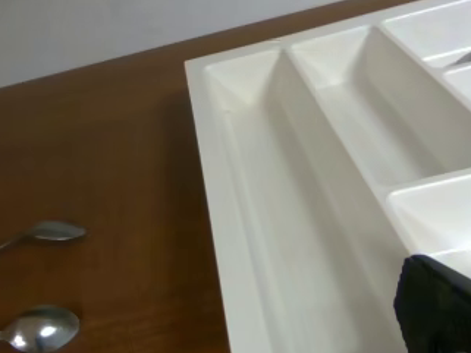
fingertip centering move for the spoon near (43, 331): 7.9 cm to the left and 16.9 cm down
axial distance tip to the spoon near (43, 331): 12.7 cm
